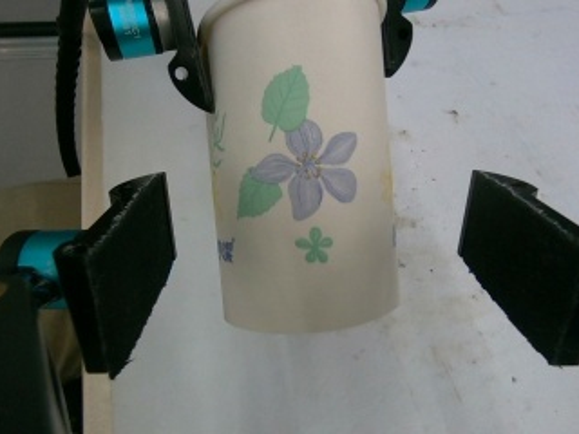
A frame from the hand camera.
**What's the camera's distance to the point at (104, 140)?**
Along the camera's viewing axis, the point at (104, 140) is 0.263 meters out.

**Say which is more distant from the camera: the point at (527, 230) or the point at (198, 203).**
Out of the point at (527, 230) and the point at (198, 203), the one further from the camera is the point at (198, 203).

**Is distance camera to the point at (26, 31) smaller than 3 meters? Reply YES or NO.**
YES

**How much distance separates the camera from the pale purple flower at (304, 172)?**
Relative to the camera, the pale purple flower at (304, 172) sits at a depth of 0.092 meters.

**Estimate the distance from the camera to the point at (427, 369).**
From where the picture was taken, the point at (427, 369) is about 0.203 meters away.

